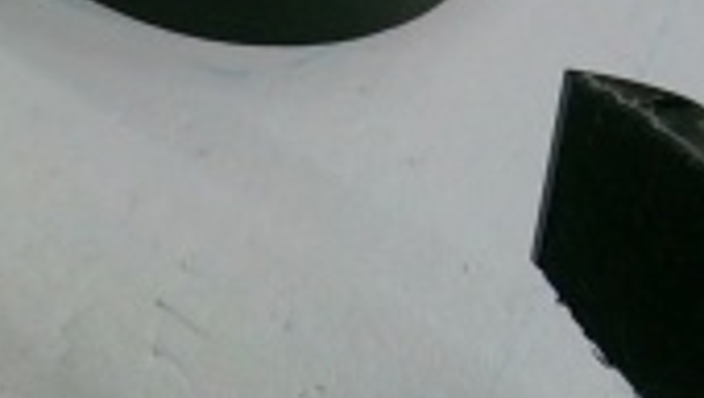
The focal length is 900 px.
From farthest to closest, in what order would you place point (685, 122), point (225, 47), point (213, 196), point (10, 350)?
point (225, 47)
point (213, 196)
point (10, 350)
point (685, 122)

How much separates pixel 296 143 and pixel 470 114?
0.047 meters

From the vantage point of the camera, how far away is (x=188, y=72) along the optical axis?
226mm

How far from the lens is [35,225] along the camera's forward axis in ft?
0.613

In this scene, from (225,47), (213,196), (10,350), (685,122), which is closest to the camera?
(685,122)

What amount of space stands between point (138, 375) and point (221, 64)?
0.091m

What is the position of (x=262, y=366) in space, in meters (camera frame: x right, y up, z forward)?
(-0.018, -0.033, 0.180)

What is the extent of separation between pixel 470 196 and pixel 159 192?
2.84 inches

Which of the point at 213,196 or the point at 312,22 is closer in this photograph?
the point at 213,196

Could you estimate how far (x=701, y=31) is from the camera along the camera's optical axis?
280 mm

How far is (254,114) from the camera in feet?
0.727

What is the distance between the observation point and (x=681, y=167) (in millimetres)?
97

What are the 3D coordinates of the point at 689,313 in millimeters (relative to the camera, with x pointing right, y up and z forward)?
(32, -11, 97)

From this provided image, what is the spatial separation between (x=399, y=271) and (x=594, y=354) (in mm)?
42

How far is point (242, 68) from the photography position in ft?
0.758

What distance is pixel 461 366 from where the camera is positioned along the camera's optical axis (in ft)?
0.626

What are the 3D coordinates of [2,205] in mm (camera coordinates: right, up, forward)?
(-77, -2, 188)

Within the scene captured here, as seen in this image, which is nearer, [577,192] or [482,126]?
[577,192]

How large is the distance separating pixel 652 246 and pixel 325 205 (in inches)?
4.47

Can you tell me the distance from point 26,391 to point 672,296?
11.6 cm

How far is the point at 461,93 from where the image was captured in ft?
0.795

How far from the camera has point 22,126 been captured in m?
0.203

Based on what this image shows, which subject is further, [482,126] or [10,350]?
[482,126]
